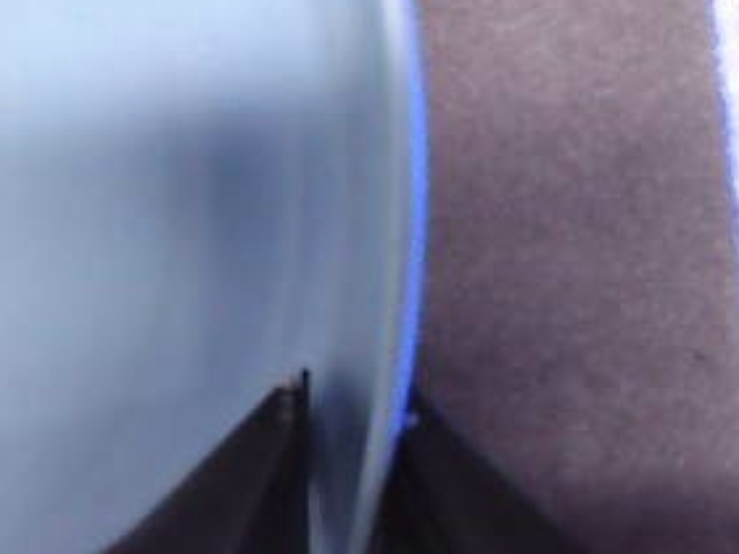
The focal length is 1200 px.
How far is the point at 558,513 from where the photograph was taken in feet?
0.75

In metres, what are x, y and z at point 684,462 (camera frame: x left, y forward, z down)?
(-0.056, 0.220, 0.033)

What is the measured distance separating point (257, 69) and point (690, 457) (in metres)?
0.11

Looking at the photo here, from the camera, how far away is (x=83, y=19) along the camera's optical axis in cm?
18.1

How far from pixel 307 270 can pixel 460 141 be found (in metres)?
0.08

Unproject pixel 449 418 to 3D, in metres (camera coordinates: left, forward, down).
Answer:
(-0.016, 0.238, 0.028)

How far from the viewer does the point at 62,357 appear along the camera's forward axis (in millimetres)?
182

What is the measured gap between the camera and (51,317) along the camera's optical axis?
0.18 m

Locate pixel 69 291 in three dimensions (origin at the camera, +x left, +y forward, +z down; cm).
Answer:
(4.6, 18.2, 0.2)

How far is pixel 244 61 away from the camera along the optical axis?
0.567 feet

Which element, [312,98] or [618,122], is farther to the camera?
[618,122]

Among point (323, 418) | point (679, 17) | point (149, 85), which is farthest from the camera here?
point (679, 17)

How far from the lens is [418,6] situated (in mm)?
248

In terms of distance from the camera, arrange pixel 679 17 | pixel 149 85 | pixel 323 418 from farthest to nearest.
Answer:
pixel 679 17 → pixel 149 85 → pixel 323 418

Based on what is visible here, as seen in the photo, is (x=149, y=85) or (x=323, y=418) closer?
(x=323, y=418)

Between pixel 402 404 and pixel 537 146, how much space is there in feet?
0.40

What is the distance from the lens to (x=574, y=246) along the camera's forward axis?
9.06 inches

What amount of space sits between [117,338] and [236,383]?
0.069 ft

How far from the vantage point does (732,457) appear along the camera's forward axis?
0.710 feet

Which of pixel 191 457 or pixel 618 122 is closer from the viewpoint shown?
pixel 191 457

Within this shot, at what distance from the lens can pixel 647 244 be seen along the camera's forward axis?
0.736 ft

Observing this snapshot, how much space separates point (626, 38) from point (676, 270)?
0.05 metres
